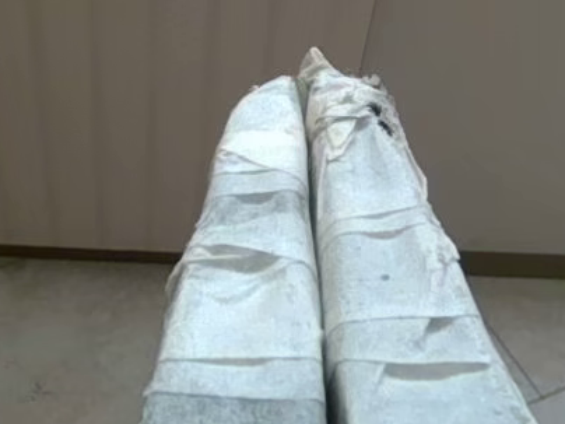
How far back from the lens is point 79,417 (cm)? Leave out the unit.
80.3
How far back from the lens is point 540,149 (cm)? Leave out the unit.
81.6
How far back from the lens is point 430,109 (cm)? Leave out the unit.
77.4
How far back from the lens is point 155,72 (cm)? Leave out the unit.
71.1
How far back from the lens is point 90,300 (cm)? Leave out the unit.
88.5
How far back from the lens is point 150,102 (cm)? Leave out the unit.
73.4
